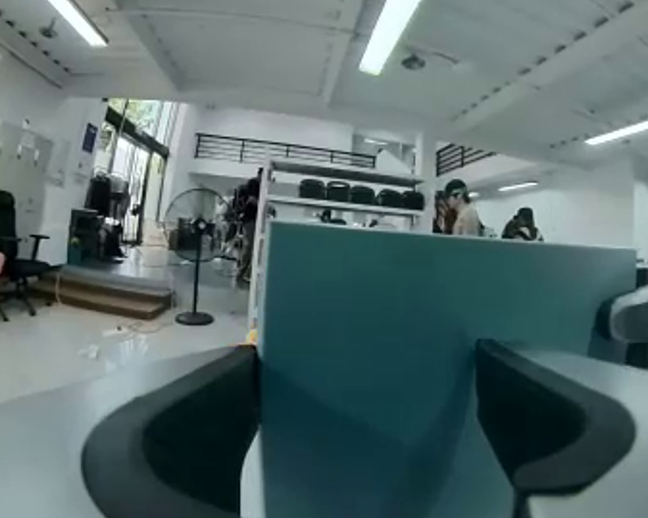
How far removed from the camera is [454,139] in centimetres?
362.6

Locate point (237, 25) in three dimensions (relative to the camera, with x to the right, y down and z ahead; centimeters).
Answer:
(-86.5, -205.9, 210.9)

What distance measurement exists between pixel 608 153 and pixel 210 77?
632.2 centimetres

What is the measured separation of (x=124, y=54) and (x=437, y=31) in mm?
3460

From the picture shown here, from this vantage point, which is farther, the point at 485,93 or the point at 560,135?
the point at 560,135

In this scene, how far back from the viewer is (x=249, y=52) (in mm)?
2557

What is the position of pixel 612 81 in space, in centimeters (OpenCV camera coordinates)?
(293.5, -172.4, 173.1)

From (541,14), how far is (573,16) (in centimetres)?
27.5

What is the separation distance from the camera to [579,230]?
4.051 meters

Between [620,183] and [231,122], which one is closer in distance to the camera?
[620,183]

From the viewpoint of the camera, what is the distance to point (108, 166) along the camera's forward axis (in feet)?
15.525

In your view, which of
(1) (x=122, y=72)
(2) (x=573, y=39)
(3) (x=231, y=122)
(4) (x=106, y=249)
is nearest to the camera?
(2) (x=573, y=39)

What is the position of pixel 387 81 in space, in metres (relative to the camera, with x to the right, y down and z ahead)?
(0.683, -2.000, 2.836)

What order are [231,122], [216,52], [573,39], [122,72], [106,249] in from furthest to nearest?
[231,122] > [106,249] > [122,72] > [216,52] > [573,39]

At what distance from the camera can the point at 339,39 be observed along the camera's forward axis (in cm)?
199.1

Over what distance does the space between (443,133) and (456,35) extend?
1862 millimetres

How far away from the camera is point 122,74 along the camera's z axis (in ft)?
9.982

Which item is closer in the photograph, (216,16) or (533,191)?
(216,16)

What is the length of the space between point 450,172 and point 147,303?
6.140 metres

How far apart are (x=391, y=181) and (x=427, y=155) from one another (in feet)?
2.510

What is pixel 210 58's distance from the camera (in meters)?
2.699

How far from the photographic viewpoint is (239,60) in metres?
2.719

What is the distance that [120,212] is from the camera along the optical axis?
4.821m
